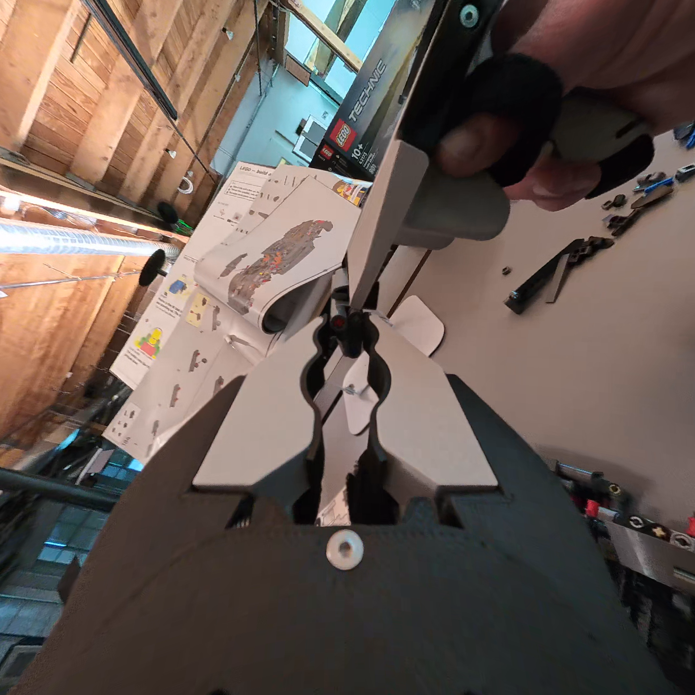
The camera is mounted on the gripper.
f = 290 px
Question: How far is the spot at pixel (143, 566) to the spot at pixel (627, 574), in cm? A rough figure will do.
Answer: 20

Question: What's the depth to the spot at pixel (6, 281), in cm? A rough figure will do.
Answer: 339

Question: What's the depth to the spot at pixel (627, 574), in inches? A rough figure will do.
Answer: 5

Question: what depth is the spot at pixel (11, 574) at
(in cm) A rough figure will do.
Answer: 484

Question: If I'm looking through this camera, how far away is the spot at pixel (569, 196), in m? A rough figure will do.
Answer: 0.15

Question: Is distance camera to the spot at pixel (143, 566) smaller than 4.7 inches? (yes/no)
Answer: Yes.

